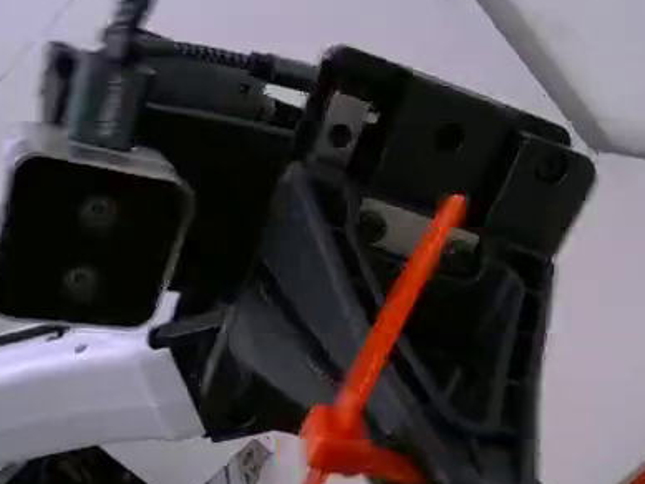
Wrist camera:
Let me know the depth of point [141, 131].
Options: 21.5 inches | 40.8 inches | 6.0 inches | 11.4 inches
6.0 inches
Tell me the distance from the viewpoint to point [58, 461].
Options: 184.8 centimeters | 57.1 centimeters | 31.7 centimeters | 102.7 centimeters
184.8 centimeters
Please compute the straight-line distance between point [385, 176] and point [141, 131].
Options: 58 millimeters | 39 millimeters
58 millimeters
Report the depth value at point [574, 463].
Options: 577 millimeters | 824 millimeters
577 millimeters
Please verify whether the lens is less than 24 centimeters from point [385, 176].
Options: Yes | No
Yes
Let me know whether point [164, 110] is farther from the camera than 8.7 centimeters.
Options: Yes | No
Yes
